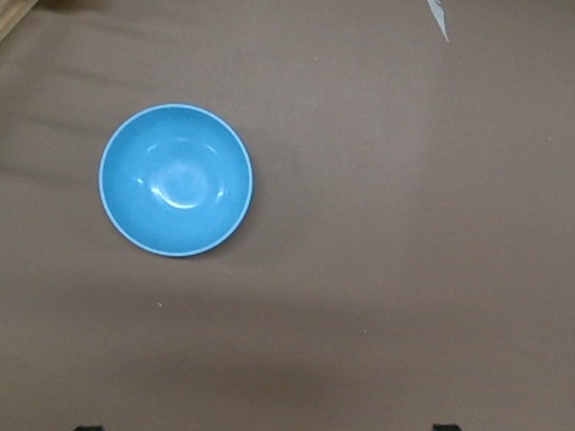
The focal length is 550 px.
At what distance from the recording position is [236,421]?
0.560 m

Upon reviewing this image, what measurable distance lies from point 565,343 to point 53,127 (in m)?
0.566

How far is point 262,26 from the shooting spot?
543mm

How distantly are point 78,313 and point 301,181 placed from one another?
0.256 m

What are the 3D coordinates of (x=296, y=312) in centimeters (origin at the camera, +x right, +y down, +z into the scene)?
(1.0, 9.8, 55.7)

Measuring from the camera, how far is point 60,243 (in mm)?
546

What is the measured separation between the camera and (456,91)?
0.553 m

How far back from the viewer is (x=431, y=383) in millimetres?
565

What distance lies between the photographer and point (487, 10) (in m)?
0.550

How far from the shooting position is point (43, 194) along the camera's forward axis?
0.543 m

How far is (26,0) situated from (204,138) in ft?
0.686

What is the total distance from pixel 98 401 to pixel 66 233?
0.563ft

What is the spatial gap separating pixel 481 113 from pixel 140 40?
0.346 metres

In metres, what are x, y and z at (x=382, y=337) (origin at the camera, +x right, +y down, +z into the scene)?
(0.097, 0.126, 0.561)

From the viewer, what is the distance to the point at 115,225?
0.495 meters

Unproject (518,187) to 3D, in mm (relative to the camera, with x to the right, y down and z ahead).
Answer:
(238, -29, 560)

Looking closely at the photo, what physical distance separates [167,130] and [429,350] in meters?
0.341

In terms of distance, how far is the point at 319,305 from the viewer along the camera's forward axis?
55.7 cm
